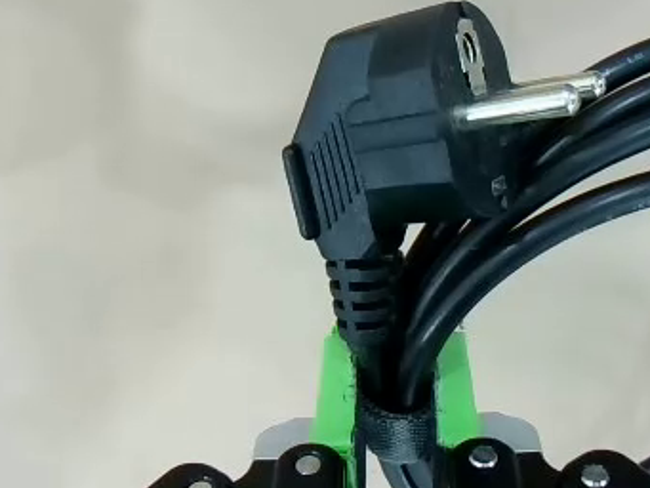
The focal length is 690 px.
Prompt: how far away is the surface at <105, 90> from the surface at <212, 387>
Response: 0.146m

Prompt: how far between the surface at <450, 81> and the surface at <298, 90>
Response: 0.172m

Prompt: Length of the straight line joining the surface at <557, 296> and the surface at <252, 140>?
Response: 0.153m

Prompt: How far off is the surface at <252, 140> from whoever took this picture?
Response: 0.285m

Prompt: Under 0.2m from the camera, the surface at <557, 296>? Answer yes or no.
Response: no

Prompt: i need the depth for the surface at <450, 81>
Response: 0.112m

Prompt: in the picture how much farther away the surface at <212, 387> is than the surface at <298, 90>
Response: 0.049m

